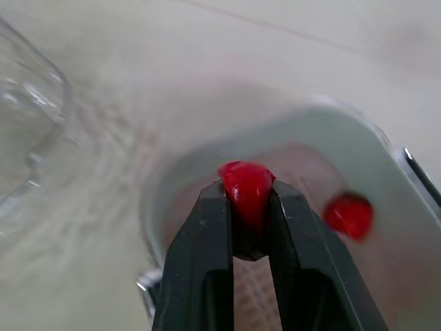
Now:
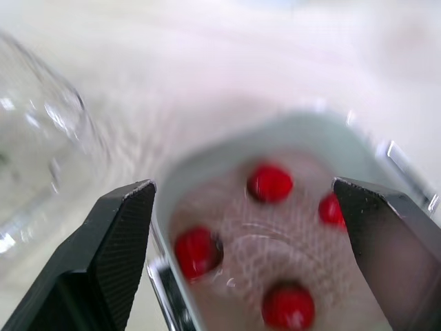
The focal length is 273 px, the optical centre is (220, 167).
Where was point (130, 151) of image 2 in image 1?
[121, 138]
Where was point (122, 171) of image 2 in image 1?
[112, 161]
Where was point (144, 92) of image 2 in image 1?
[137, 72]
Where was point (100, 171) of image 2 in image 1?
[87, 160]
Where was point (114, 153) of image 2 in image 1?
[102, 140]
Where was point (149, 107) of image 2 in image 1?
[143, 89]
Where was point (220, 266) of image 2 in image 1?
hidden
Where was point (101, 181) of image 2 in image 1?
[88, 171]
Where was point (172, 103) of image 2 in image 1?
[168, 86]
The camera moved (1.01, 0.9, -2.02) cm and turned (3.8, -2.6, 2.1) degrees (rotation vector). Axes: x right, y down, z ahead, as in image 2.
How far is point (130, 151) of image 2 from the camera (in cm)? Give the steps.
Match in image 1: (121, 138)
Lens distortion: small
Corrected for the turn = (121, 138) rotated by (-3.8, 2.6, -2.1) degrees = (135, 160)
Disparity in y = 160 − 151 = 9 px, too small to triangulate
Estimated depth ≈ 24.8 cm
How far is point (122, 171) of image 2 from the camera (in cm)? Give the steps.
Match in image 1: (112, 161)
Lens distortion: small
Corrected for the turn = (112, 161) rotated by (-3.8, 2.6, -2.1) degrees = (126, 183)
Disparity in y = 183 − 171 = 12 px
Pixels from centre = 183 − 167 = 16 px
Depth = (focal length × move down − pixels from centre × move ahead) / disparity = (273 × 0.9 − 16 × (-2.02)) / 12 = (245.7 − (-32.32)) / 12 = 278.02 / 12 = 23.2 cm
